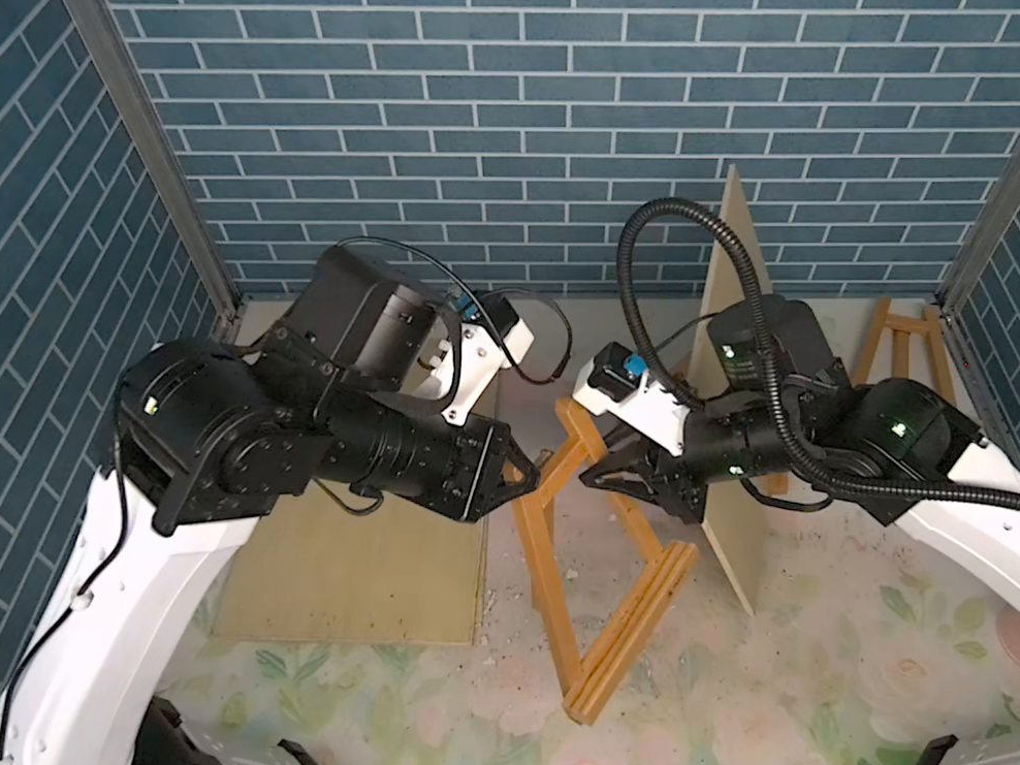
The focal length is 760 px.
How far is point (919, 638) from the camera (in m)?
0.894
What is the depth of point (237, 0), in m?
0.901
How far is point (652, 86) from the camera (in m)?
0.980
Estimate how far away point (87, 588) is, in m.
0.353
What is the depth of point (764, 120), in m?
1.022
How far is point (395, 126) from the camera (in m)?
1.028
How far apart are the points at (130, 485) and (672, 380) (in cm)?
34.5
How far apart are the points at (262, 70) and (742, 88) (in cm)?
61.8
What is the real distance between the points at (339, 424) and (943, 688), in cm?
78.7
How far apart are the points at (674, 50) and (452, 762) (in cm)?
86.4
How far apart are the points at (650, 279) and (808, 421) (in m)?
0.761
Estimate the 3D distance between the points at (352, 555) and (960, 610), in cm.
73.9
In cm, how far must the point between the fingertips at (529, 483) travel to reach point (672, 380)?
13.0
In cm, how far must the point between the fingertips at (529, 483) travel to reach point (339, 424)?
18.5
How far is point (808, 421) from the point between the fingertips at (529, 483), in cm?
20.3
